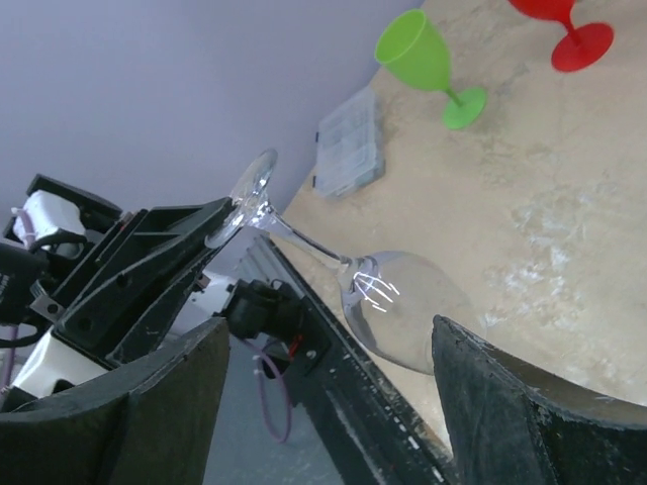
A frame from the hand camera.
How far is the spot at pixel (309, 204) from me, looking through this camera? 887 mm
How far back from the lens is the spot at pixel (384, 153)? 777 mm
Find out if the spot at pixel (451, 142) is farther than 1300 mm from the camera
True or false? False
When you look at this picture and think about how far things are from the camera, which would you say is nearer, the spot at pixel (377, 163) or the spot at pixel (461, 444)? The spot at pixel (461, 444)
